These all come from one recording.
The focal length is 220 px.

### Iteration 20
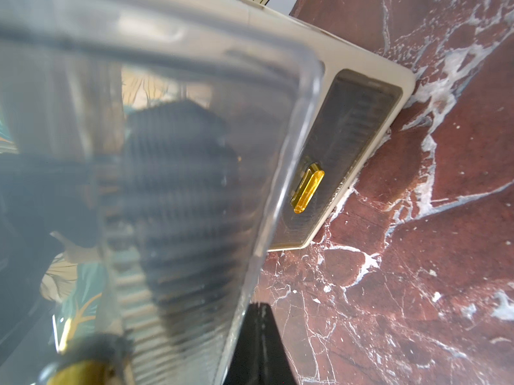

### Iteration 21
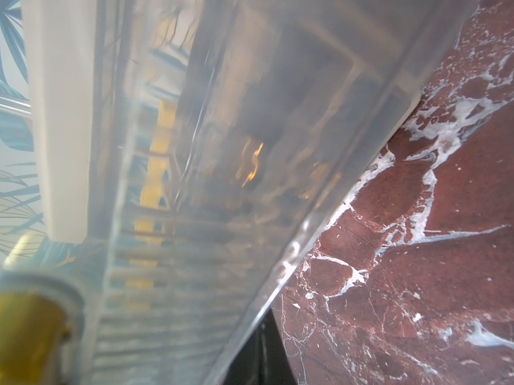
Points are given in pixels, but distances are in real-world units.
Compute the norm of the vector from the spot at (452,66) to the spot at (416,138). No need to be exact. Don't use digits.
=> six centimetres
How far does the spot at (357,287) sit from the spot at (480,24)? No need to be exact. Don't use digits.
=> twenty-two centimetres
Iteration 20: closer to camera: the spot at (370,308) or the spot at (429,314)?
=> the spot at (429,314)
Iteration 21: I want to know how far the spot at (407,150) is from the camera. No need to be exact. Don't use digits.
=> twenty centimetres
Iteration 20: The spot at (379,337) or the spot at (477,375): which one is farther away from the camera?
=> the spot at (379,337)
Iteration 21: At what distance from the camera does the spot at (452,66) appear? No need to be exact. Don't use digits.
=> seventeen centimetres
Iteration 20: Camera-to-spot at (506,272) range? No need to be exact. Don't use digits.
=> thirteen centimetres
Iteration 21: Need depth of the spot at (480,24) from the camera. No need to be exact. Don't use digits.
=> sixteen centimetres
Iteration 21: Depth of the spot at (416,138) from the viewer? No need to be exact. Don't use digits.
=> nineteen centimetres
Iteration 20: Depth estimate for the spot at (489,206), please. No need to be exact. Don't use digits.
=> thirteen centimetres
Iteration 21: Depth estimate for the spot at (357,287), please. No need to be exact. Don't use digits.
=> twenty-two centimetres
